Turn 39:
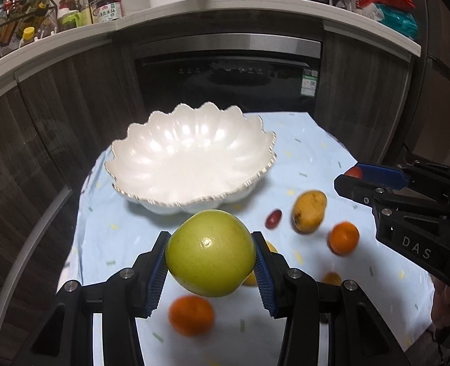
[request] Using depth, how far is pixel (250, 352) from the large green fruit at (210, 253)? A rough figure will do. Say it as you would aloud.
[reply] One hundred sixty-three millimetres
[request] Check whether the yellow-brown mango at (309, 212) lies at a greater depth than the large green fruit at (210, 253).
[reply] Yes
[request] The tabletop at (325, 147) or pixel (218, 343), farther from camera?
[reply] The tabletop at (325, 147)
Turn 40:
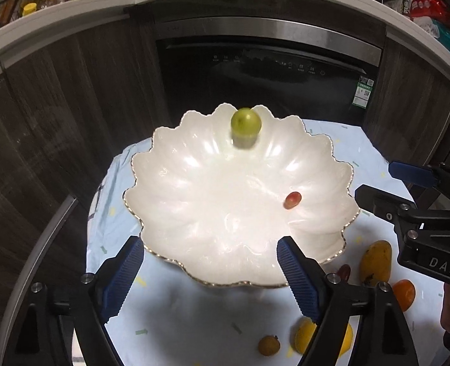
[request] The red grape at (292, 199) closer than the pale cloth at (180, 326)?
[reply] No
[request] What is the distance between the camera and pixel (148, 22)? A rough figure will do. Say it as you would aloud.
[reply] Three hundred seventy-one millimetres
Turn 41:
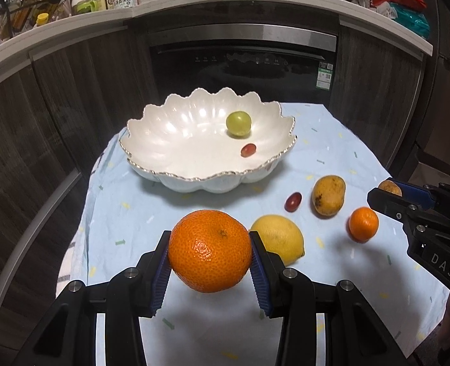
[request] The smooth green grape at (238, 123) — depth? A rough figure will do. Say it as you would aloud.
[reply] Three hundred forty millimetres
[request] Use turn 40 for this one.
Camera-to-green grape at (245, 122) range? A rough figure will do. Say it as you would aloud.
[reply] Two hundred eighty-five millimetres
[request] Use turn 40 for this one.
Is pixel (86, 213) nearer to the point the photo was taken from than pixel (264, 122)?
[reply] No
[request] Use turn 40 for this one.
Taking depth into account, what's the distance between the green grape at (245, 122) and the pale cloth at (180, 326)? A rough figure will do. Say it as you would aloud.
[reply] Two hundred eighty millimetres
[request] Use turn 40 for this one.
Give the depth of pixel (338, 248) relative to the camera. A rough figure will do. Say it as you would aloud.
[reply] One hundred fifty-five millimetres
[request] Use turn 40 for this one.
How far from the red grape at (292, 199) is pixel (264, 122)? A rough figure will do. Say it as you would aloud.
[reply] One hundred thirty-nine millimetres
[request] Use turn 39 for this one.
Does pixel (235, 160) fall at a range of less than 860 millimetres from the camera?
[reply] Yes
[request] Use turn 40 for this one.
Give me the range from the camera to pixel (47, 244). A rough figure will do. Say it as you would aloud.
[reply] Two hundred seventy-nine millimetres
